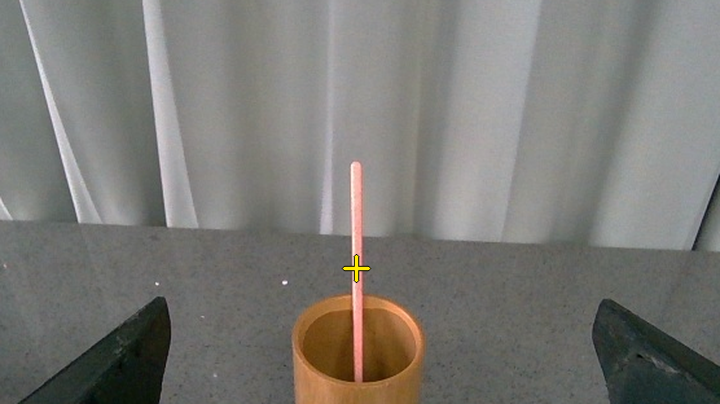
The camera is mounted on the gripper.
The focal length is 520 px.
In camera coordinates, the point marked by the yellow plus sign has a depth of 0.343m.
